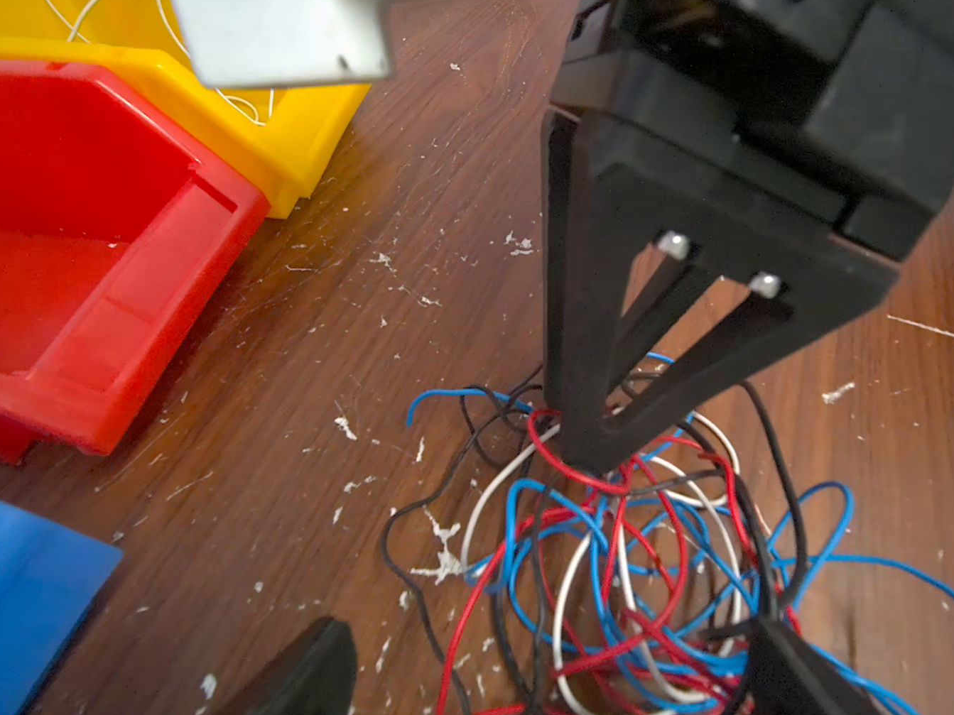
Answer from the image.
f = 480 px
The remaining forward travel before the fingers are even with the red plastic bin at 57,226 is 18 centimetres.
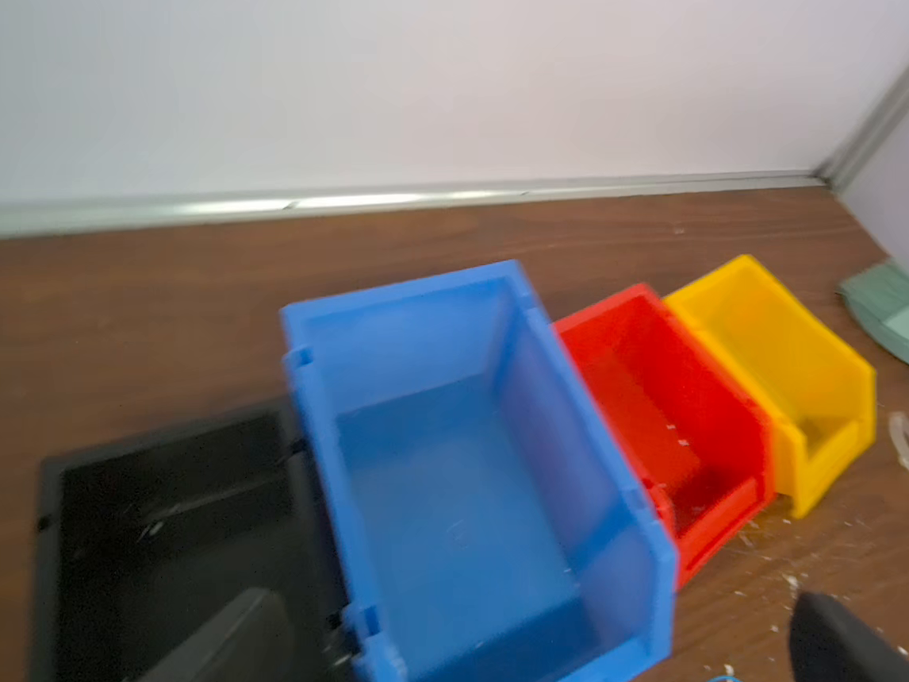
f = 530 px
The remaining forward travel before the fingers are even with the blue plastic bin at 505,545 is 19 centimetres.
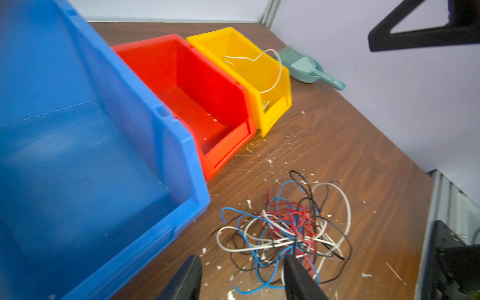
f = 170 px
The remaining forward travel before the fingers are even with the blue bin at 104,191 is 10 centimetres.
